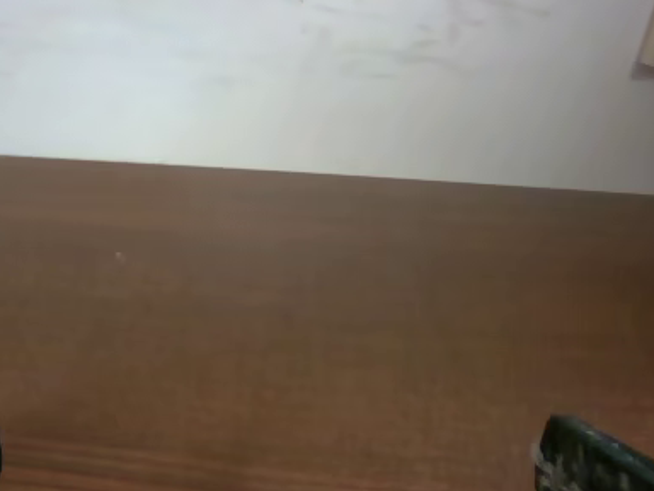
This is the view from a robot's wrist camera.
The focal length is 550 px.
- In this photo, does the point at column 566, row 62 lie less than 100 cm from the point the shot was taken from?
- yes
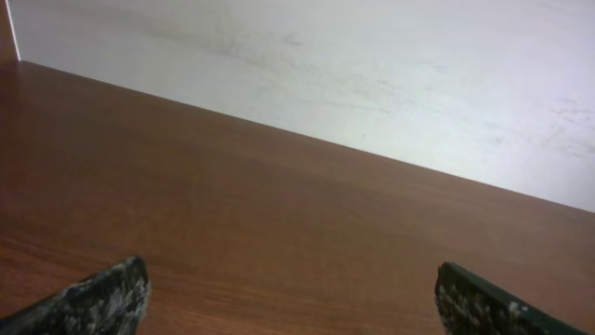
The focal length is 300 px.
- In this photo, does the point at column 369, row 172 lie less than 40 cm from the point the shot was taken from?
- no
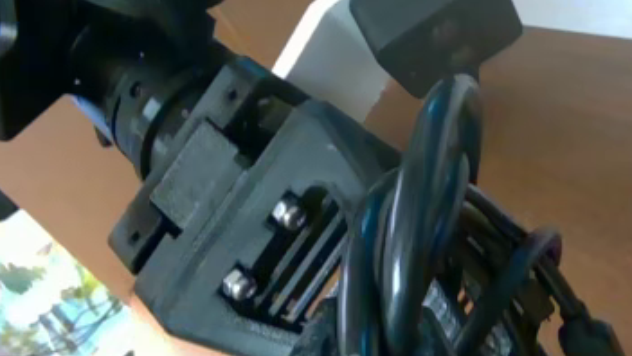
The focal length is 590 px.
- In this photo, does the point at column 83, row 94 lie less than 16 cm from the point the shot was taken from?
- no
